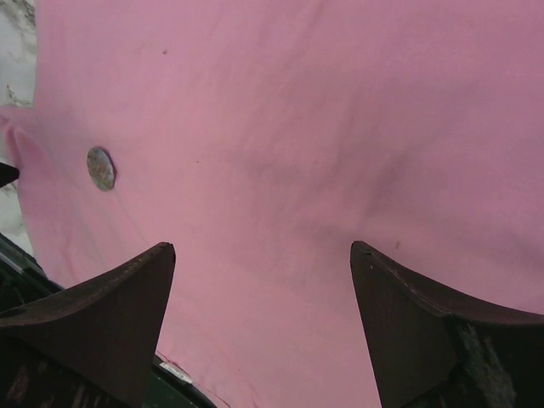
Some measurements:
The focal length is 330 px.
Question: The spot at (181, 68) is how far from the spot at (65, 195)? Report lengths in cm. Reply in plain English.
Answer: The spot at (65, 195) and the spot at (181, 68) are 23cm apart.

Question: Can you tell if the spot at (65, 195) is more than 80cm away from the camera? True or false?
Answer: False

Question: How much more distant than the spot at (284, 80) is the spot at (286, 327)? Report lengths in cm. Reply in plain English.
Answer: The distance from the camera to the spot at (286, 327) exceeds that to the spot at (284, 80) by 4cm.

Question: What distance is the spot at (303, 294) from the camera at? Report lengths in cm. Reply in plain English.
Answer: In camera coordinates, the spot at (303, 294) has a depth of 24cm.

Question: closer to camera: the spot at (292, 109) or the spot at (406, 305)? Reply in plain English.
Answer: Between the spot at (292, 109) and the spot at (406, 305), the one closer to the camera is the spot at (406, 305).

Question: What's the range from the camera to the spot at (181, 68)? Report lengths in cm. Reply in plain English.
Answer: The depth of the spot at (181, 68) is 25cm.

Question: how far between the spot at (303, 294) and the spot at (406, 305)
Report lengths in cm. Reply in plain English.
Answer: Measured in 3D, the distance from the spot at (303, 294) to the spot at (406, 305) is 16cm.

